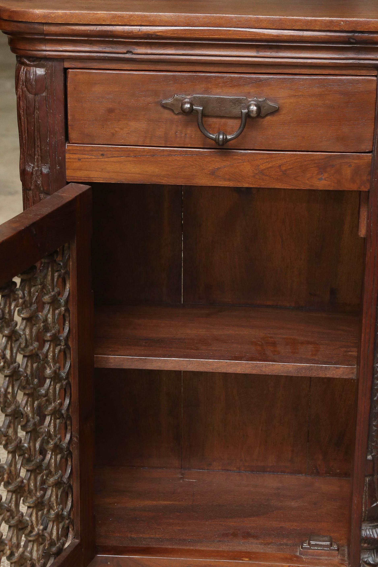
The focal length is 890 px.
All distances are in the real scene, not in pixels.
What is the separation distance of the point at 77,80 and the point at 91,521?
76 cm

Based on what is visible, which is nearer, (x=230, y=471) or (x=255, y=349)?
(x=255, y=349)

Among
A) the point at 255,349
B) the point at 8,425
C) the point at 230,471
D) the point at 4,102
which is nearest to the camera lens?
the point at 8,425

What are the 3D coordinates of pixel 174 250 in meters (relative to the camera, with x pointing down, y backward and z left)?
(-0.07, -1.83, 0.03)

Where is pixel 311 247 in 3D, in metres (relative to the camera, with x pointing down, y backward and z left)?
(-0.07, -1.80, -0.25)

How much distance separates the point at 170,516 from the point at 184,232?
0.57 m

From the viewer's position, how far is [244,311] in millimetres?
1794

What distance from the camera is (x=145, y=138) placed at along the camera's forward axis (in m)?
1.42

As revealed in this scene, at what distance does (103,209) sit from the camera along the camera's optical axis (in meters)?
1.80

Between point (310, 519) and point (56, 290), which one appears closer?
point (56, 290)

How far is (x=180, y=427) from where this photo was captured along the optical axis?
193 centimetres

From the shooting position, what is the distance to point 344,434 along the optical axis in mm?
1902

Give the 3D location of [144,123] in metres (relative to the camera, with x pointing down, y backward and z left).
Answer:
(-0.25, -1.41, 0.07)

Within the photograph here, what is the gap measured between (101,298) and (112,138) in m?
0.51

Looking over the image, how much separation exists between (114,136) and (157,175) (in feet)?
0.30

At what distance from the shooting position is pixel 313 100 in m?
1.38

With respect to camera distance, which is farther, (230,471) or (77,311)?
(230,471)

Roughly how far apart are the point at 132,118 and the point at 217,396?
725mm

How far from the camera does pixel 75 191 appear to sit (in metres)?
1.41

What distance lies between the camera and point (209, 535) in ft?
5.56

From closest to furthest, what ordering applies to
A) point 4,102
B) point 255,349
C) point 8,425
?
point 8,425, point 255,349, point 4,102

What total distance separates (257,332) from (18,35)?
2.21 feet

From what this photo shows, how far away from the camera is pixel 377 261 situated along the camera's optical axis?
56.8 inches
